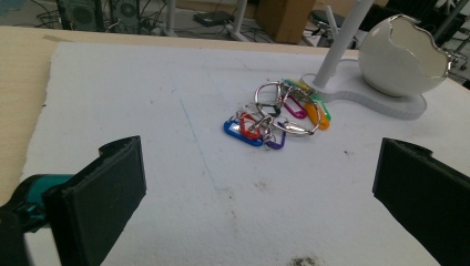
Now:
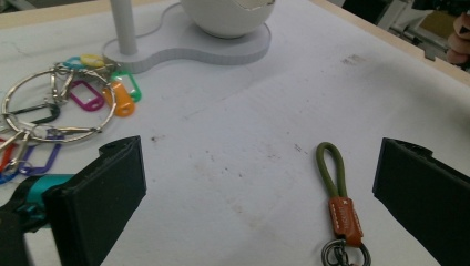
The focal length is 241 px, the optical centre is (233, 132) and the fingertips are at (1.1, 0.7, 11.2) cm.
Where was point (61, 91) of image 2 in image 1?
[283, 99]
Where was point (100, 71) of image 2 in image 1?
[306, 93]
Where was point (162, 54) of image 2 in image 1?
[341, 94]
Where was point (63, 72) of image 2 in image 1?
[284, 86]
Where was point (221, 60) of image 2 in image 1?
[386, 110]
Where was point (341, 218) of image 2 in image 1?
out of view
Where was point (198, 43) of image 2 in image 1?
[367, 93]
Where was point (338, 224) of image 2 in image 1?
out of view
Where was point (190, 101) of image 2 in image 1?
[366, 134]
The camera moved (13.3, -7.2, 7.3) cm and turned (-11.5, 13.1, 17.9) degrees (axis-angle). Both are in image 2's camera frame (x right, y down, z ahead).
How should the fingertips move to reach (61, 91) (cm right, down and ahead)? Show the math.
Match in image 1: (283, 99)
Lens distortion: small
Without the rotation = (283, 99) rotated by (11.5, -13.1, -17.9) degrees = (208, 43)
Parallax in x = 208 - 61 = 147 px
Pixels from centre = 208 - 233 = -25 px
Depth = (focal length × move right - pixels from centre × move ahead) / parallax = (241 × 13.3 - (-25) × 7.3) / 147 = (3205.3 - (-182.5)) / 147 = 3387.8 / 147 = 23.0 cm
Right of the camera ≈ -16.6 cm
Down from the camera ≈ -4.0 cm
Offset = (right, down, depth) - fingertips = (-16.6, -4.0, 23.0) - (1.1, 0.7, 11.2) = (-17.7, -4.7, 11.8) cm
If I closed now, would that point be between the fingertips? no
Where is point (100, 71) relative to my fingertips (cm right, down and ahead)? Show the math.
Match in image 1: (306, 93)
Lens distortion: small
Without the rotation = (306, 93) rotated by (11.5, -13.1, -17.9) degrees = (229, 31)
Parallax in x = 229 - 100 = 129 px
Pixels from centre = 229 - 233 = -4 px
Depth = (focal length × move right - pixels from centre × move ahead) / parallax = (241 × 13.3 - (-4) × 7.3) / 129 = (3205.3 - (-29.2)) / 129 = 3234.5 / 129 = 25.1 cm
Right of the camera ≈ -14.1 cm
Down from the camera ≈ -6.4 cm
Offset = (right, down, depth) - fingertips = (-14.1, -6.4, 25.1) - (1.1, 0.7, 11.2) = (-15.2, -7.1, 13.9) cm
If I closed now, would that point be between the fingertips? no
